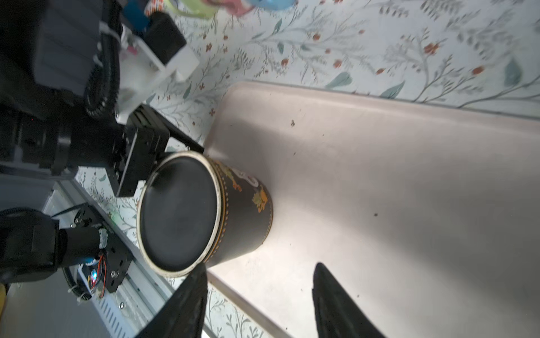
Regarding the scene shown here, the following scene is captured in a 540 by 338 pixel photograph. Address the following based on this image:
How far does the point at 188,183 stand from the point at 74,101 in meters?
0.10

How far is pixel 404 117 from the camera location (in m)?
0.20

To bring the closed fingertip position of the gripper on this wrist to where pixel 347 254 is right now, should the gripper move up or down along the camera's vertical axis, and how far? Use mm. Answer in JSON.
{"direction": "down", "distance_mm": 38}

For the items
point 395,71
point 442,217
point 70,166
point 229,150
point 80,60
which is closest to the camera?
point 70,166

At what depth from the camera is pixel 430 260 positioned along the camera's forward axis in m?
0.17

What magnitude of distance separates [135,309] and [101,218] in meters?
0.20

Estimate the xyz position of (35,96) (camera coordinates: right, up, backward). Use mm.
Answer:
(-153, 44, -129)

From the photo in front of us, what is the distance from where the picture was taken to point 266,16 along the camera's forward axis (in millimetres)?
324

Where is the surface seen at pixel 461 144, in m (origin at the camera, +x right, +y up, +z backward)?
(0.191, 0.018, -0.179)

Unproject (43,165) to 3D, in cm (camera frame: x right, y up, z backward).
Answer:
(-16.2, -0.1, -14.1)

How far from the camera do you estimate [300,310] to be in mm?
208

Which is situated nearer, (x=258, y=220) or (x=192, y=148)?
(x=258, y=220)

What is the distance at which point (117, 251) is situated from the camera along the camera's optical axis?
1.135ft

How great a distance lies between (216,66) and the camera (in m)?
0.35

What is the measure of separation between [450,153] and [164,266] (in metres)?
0.28

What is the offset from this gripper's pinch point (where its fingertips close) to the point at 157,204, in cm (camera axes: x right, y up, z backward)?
(-9.7, 1.4, -8.7)

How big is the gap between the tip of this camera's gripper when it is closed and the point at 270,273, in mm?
154

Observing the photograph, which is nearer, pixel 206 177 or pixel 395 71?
pixel 206 177

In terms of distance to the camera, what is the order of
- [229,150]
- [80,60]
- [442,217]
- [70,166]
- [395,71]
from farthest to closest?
1. [80,60]
2. [229,150]
3. [395,71]
4. [442,217]
5. [70,166]

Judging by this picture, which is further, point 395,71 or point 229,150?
point 229,150

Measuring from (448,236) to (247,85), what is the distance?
0.945 ft

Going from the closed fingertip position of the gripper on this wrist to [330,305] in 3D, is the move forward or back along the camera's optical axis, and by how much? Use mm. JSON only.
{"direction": "back", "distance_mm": 23}

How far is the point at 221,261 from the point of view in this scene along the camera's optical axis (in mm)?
179

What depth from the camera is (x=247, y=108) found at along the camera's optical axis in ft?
0.97

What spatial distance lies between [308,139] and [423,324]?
0.646 ft

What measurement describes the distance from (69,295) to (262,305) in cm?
43.9

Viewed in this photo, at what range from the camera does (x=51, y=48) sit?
1.452ft
